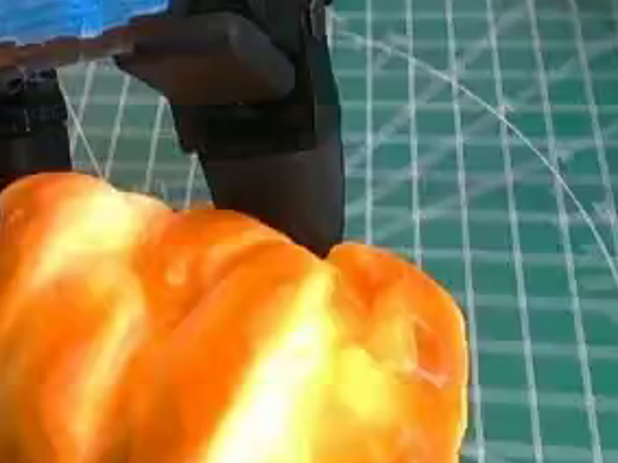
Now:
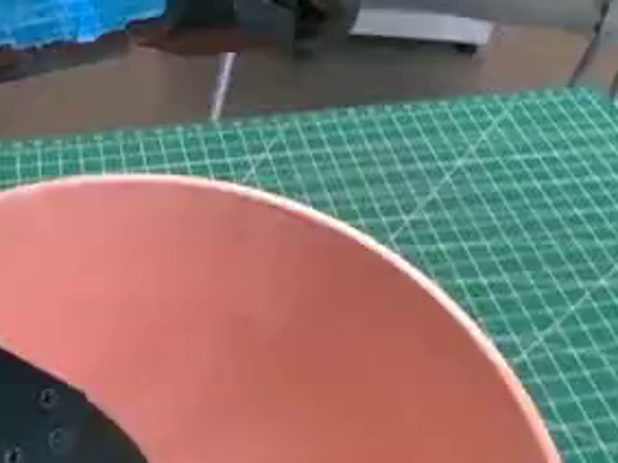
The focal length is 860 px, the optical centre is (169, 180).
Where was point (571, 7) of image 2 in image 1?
out of view
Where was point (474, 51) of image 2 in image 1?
out of view
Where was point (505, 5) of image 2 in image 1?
out of view
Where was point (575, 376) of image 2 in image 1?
out of view
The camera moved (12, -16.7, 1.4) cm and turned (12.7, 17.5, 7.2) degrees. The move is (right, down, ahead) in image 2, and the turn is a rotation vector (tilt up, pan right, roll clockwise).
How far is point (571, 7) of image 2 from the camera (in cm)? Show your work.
Match in image 1: out of view, so can't triangulate
Depth by eye ≈ 102.3 cm
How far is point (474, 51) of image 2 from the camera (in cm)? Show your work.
Match in image 1: out of view, so can't triangulate
Depth by eye ≈ 148.5 cm
